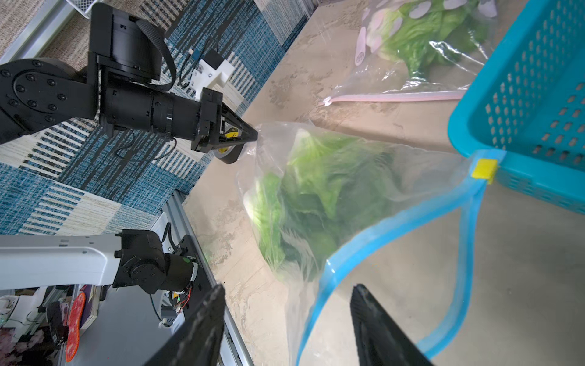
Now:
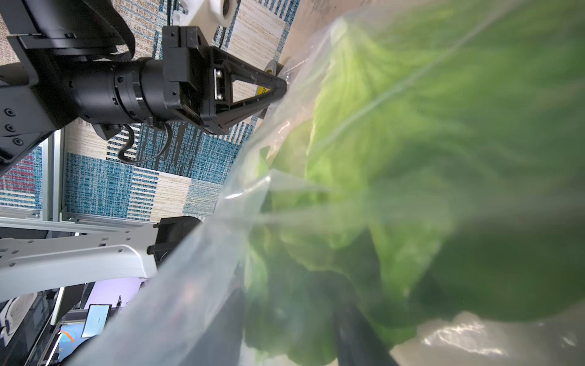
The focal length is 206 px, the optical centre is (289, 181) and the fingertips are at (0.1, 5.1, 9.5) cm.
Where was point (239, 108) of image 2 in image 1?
[231, 141]
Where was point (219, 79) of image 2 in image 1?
[222, 121]
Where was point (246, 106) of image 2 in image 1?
[235, 141]
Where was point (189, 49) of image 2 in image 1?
[217, 105]
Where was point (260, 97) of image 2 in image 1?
[242, 137]
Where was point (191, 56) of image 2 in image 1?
[217, 109]
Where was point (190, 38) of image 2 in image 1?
[218, 99]
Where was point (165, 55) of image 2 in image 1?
[202, 103]
